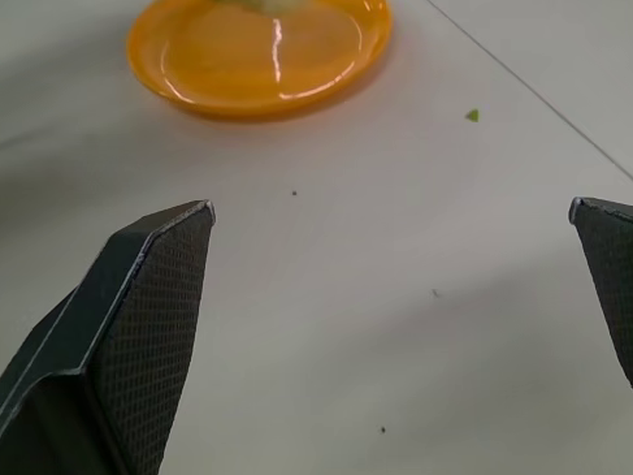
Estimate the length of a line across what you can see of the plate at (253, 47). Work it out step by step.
True size ~ 18.8 cm
Edges: (130, 62), (391, 31)
Size in the image = sqrt((391 - 130)**2 + (62 - 31)**2) = 263 px
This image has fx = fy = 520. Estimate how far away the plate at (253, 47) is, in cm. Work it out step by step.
Distance from the camera = focal length * true size / size in the image = 520 * 18.8 / 263 = 37.2 cm
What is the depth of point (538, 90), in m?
0.352
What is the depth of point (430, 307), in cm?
23.7
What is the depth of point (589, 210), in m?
0.094
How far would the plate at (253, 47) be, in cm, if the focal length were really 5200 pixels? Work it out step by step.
Distance from the camera = focal length * true size / size in the image = 5200 * 18.8 / 263 = 371.7 cm
